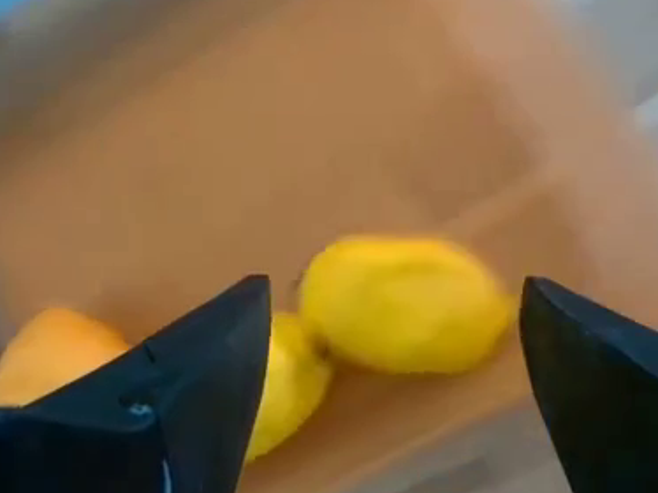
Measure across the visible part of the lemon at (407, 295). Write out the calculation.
Physical span ~ 4.3 cm
Endpoints: (407, 238), (407, 372)
Apparent span = 372 - 238 = 134 px
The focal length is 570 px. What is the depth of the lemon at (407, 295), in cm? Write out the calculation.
Distance = focal length * physical span / apparent span = 570 * 4.3 / 134 = 18.3 cm
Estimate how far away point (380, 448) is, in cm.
21.9
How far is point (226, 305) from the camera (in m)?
0.093
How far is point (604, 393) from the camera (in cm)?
7.2
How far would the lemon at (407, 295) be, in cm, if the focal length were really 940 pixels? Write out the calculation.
Distance = focal length * physical span / apparent span = 940 * 4.3 / 134 = 30.2 cm
